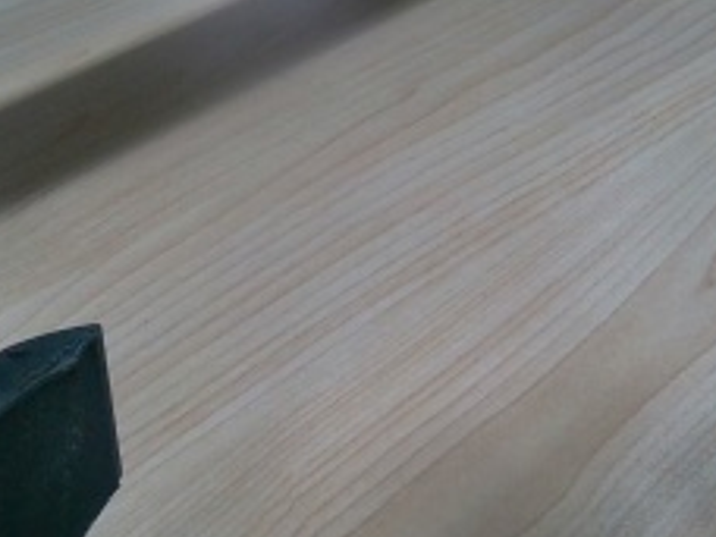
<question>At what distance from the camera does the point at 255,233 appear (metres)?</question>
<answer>0.265 metres</answer>
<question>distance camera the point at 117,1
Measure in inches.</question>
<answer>19.0 inches</answer>
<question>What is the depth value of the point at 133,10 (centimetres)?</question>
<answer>46.4 centimetres</answer>
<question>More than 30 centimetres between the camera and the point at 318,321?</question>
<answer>no</answer>
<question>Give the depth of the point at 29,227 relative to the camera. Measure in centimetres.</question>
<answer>28.9 centimetres</answer>
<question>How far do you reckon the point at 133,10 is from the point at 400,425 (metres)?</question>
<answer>0.383 metres</answer>
